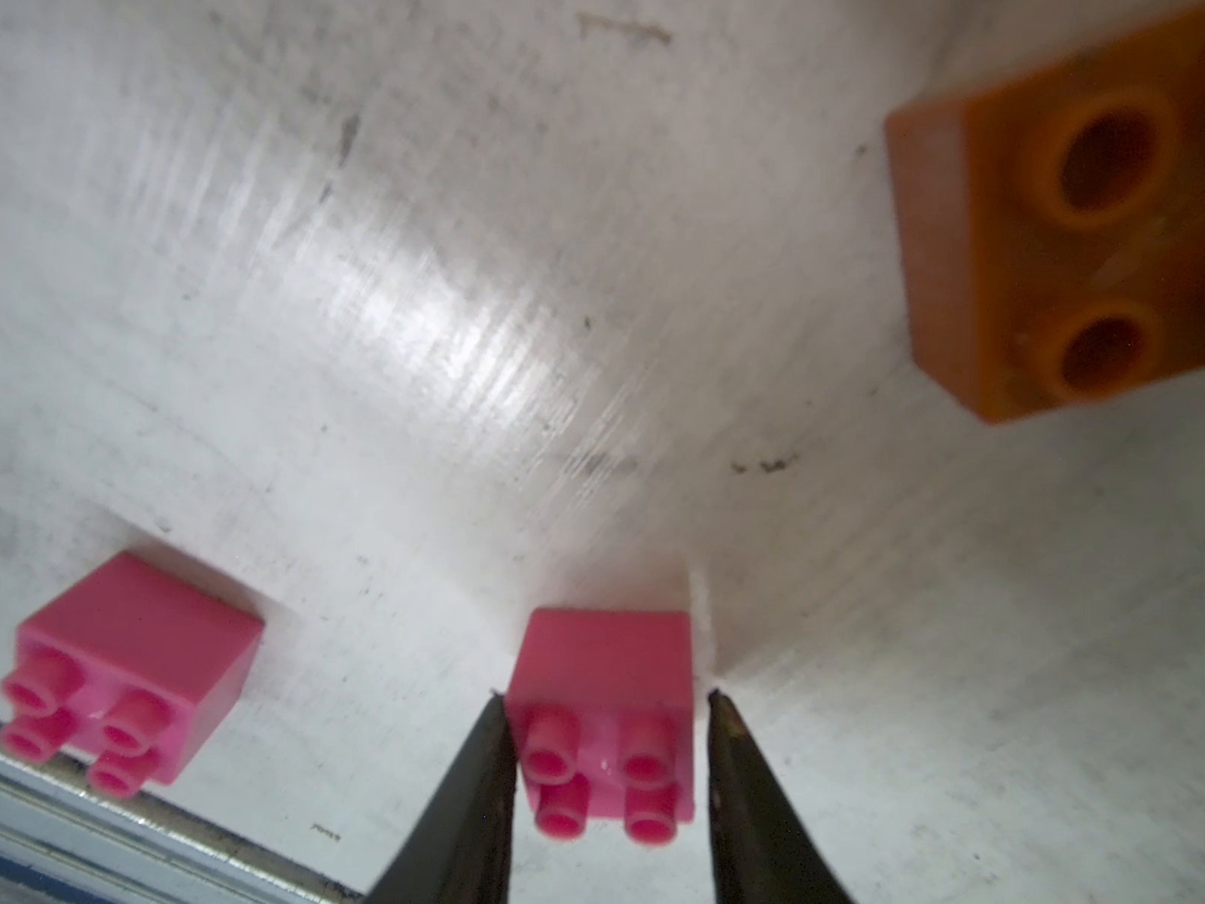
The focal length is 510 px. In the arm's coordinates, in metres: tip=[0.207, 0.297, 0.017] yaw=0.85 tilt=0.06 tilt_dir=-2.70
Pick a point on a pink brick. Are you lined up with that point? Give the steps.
Pink brick: at (135, 654)
Going straight down, the gripper lands at: (616, 729)
Gap right in the image ~ -0.088 m
Gap up in the image ~ 0.014 m
Image right, in the arm's axes = (cos(yaw), sin(yaw)) = (cos(0.85), sin(0.85)) = (0.660, 0.751)
Image up, in the arm's axes = (-sin(yaw), cos(yaw)) = (-0.751, 0.660)
Move = gap right * image right + gap up * image up = -0.088 * (0.660, 0.751) + 0.014 * (-0.751, 0.660) = (-0.069, -0.057) m
New position = tip + move = (0.207, 0.297) + (-0.069, -0.057) = (0.138, 0.240) m
Distance to move = sqrt((-0.069)**2 + (-0.057)**2) = 0.089 m
Lined up (within 0.02 m)? 0.089 >= 0.02, so no
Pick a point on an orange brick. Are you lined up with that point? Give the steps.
Orange brick: at (1109, 190)
Going straight down, the gripper lands at: (616, 729)
Gap right in the image ~ 0.049 m
Gap up in the image ~ 0.087 m
Image right, in the arm's axes = (cos(yaw), sin(yaw)) = (cos(0.85), sin(0.85)) = (0.660, 0.751)
Image up, in the arm's axes = (-sin(yaw), cos(yaw)) = (-0.751, 0.660)
Move = gap right * image right + gap up * image up = 0.049 * (0.660, 0.751) + 0.087 * (-0.751, 0.660) = (-0.033, 0.094) m
New position = tip + move = (0.207, 0.297) + (-0.033, 0.094) = (0.174, 0.391) m
Distance to move = sqrt((-0.033)**2 + 0.094**2) = 0.100 m
Lined up (within 0.02 m)? 0.100 >= 0.02, so no
